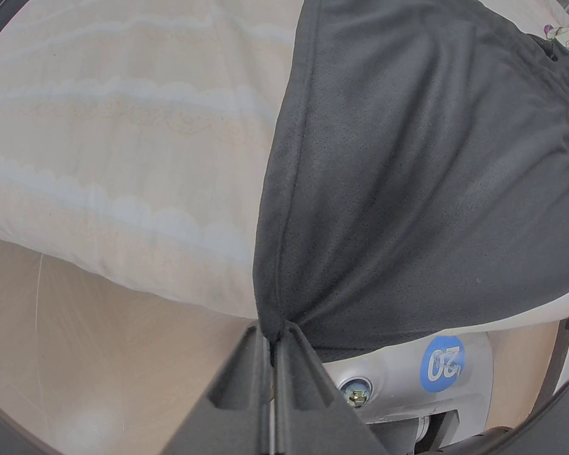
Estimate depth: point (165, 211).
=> 10.5 centimeters
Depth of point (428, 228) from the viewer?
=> 11.3 centimeters
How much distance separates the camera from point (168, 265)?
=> 10.5 centimeters
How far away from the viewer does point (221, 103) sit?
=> 11.3 centimeters
